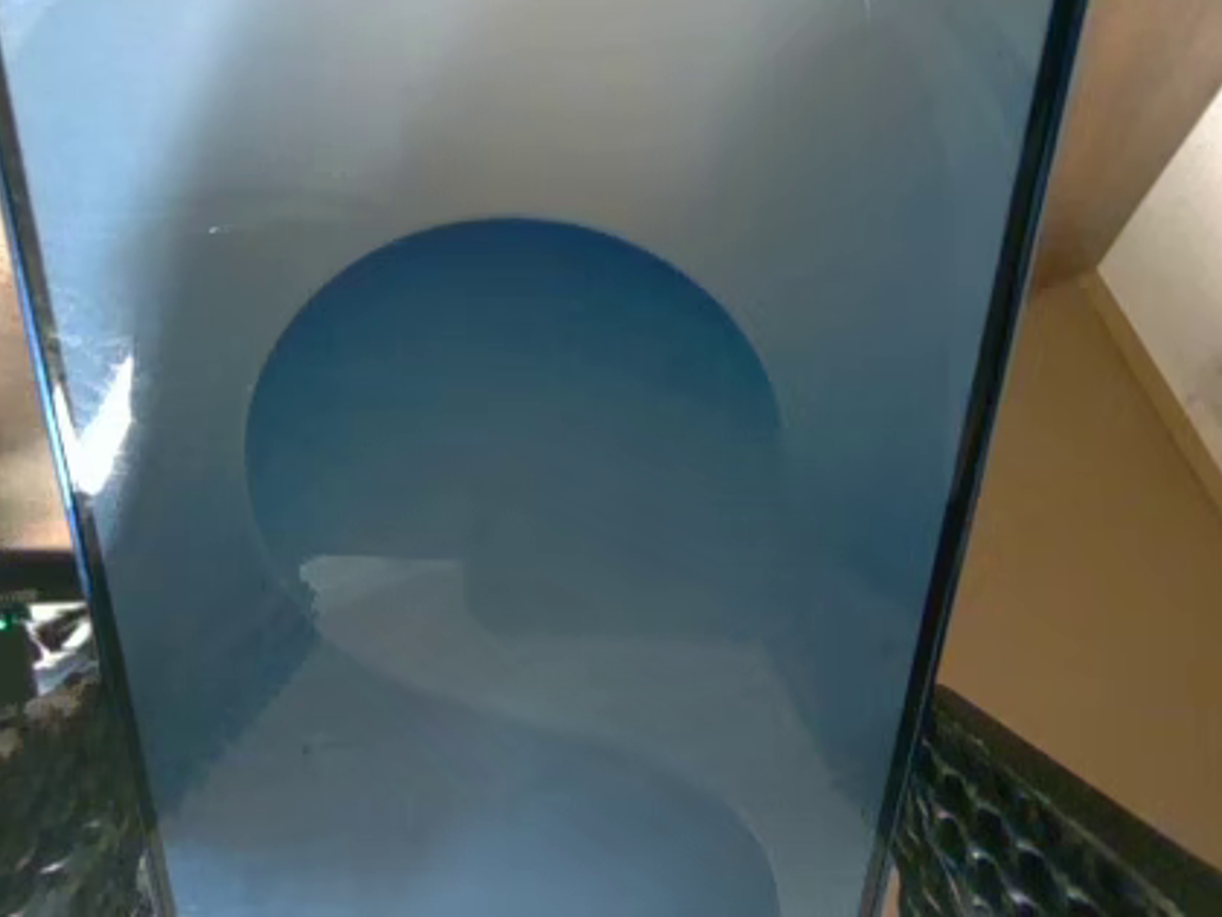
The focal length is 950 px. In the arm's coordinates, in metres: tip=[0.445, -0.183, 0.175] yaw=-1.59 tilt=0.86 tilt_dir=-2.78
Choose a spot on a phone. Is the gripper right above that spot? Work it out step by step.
Phone: pixel (519, 161)
Going straight down, the gripper lands at: (528, 729)
Gap right in the image ≈ 0.014 m
Gap up in the image ≈ 0.040 m
Image right, in the arm's axes = (cos(yaw), sin(yaw)) = (cos(-1.59), sin(-1.59)) = (-0.019, -1.000)
Image up, in the arm's axes = (-sin(yaw), cos(yaw)) = (1.000, -0.019)
Move = gap right × image right + gap up × image up = 0.014 × (-0.019, -1.000) + 0.040 × (1.000, -0.019) = (0.040, -0.015) m
Goal = tip + move = (0.445, -0.183) + (0.040, -0.015) = (0.485, -0.198) m
Length of the move = √(0.040² + (-0.015)²) = 0.043 m
Lined up (within 0.02 m)? 0.043 ≥ 0.02, so no
